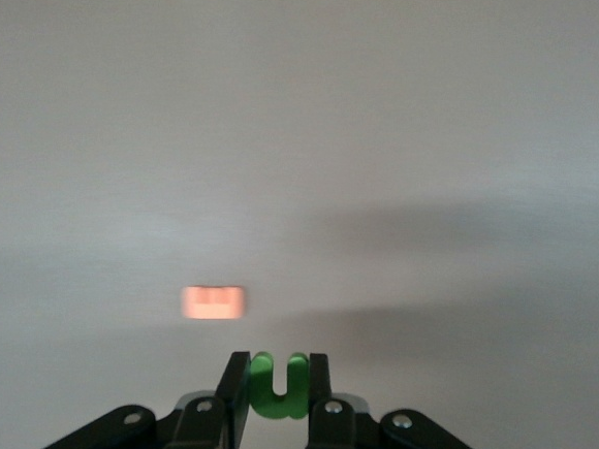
How far does the camera sit from the small green U-shaped letter at <278, 407>? 0.142 m
Let me know the depth of the blurred orange letter at <215, 301>. 0.252 m
Please tell me the depth of the point at <227, 357> as seen from the camera. 0.256 m
